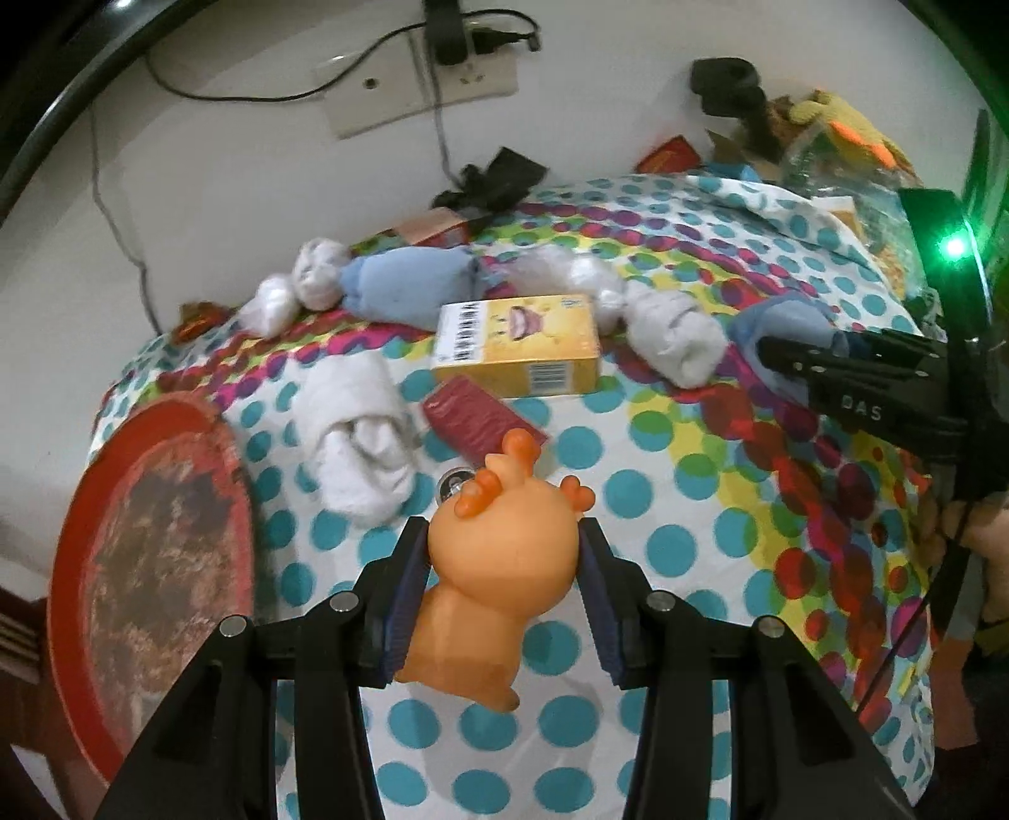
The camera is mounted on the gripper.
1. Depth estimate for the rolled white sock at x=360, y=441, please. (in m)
0.168 m
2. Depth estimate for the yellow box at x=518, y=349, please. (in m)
0.193 m
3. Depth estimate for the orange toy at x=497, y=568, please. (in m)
0.095 m
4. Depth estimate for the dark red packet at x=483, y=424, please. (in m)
0.171 m
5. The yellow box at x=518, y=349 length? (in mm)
86 mm
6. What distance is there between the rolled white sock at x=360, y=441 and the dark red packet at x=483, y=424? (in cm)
5.6 cm
